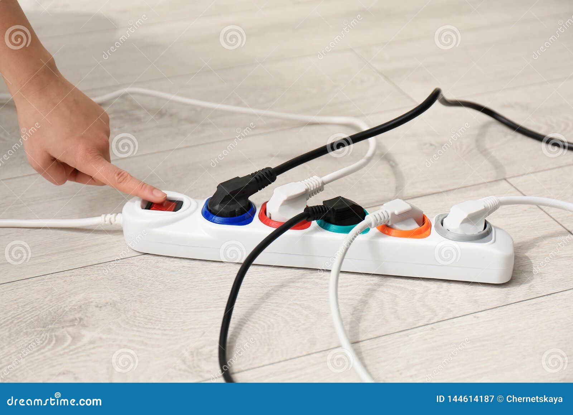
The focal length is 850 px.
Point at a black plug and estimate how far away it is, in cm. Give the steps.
Position in the image: (239, 193)
Edge pixels: (210, 212), (274, 170)
Apparent size = √((274 − 210)² + (212 − 170)²) = 77 px
True size ≈ 6.5 cm
Depth = focal length × true size ÷ apparent size = 850 × 6.5 ÷ 77 = 71.8 cm
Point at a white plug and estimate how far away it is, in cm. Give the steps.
Position in the image: (470, 215)
Edge pixels: (445, 228), (499, 201)
Apparent size = √((499 − 445)² + (228 − 201)²) = 60 px
True size ≈ 4.9 cm
Depth = focal length × true size ÷ apparent size = 850 × 4.9 ÷ 60 = 69.4 cm
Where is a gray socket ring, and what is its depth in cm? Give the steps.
Position in the image: (461, 236)
Edge pixels: (434, 226), (491, 237)
Apparent size = √((491 − 434)² + (237 − 226)²) = 58 px
True size ≈ 4.8 cm
Depth = focal length × true size ÷ apparent size = 850 × 4.8 ÷ 58 = 70.3 cm
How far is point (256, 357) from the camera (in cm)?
64.7
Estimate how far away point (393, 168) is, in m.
0.87
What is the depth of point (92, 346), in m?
0.66
